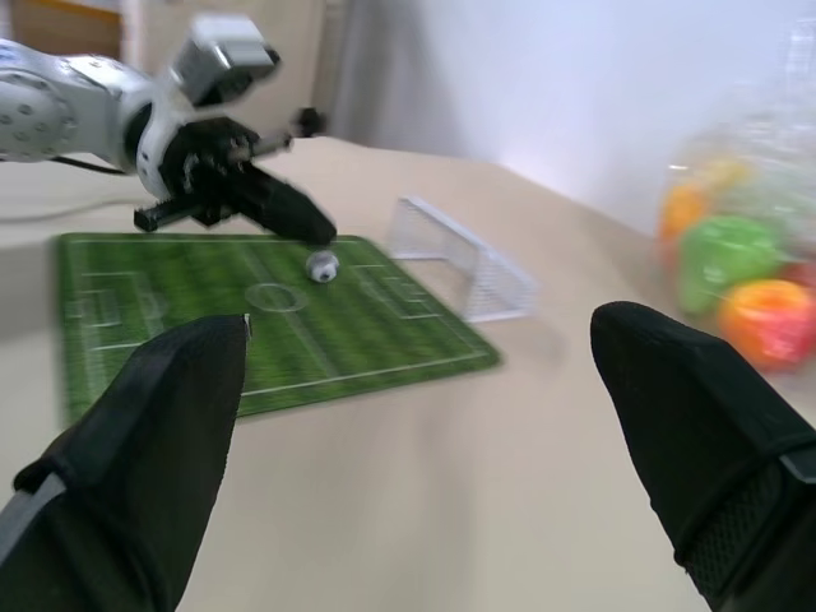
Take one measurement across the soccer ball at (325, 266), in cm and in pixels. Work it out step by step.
True size ≈ 2.4 cm
Edges: (305, 266), (338, 266)
Size in pixels = 338 - 305 = 33 px
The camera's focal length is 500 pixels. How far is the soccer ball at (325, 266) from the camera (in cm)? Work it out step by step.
Distance from the camera = focal length × true size / size in pixels = 500 × 2.4 / 33 = 36.4 cm
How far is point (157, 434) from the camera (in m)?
0.07
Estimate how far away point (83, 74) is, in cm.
30.4
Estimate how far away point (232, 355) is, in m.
0.10
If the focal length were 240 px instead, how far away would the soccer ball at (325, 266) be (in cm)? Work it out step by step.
Distance from the camera = focal length × true size / size in pixels = 240 × 2.4 / 33 = 17.5 cm
